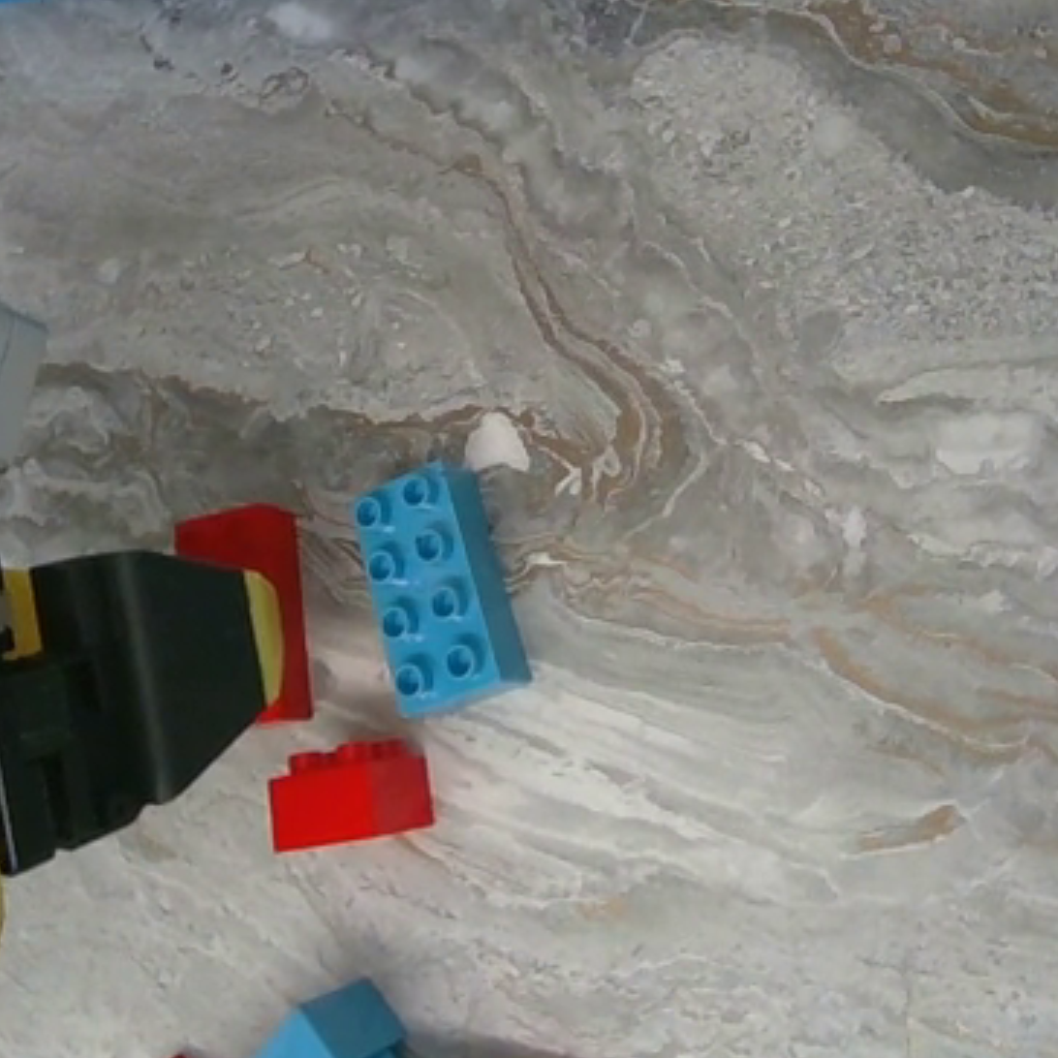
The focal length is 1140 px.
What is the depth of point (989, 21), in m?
0.294
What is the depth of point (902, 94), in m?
0.300
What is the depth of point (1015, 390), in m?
0.271
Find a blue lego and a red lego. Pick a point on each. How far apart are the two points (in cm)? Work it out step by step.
Blue lego: pixel (434, 571), depth ≈ 31.1 cm
Red lego: pixel (364, 789), depth ≈ 29.2 cm
Offset across the image ≈ 5.6 cm
Depth offset = 31.1 - 29.2 = 1.9 cm
Total distance = √(offset across the image² + depth offset²) = √(5.6² + 1.9²) = 5.9 cm
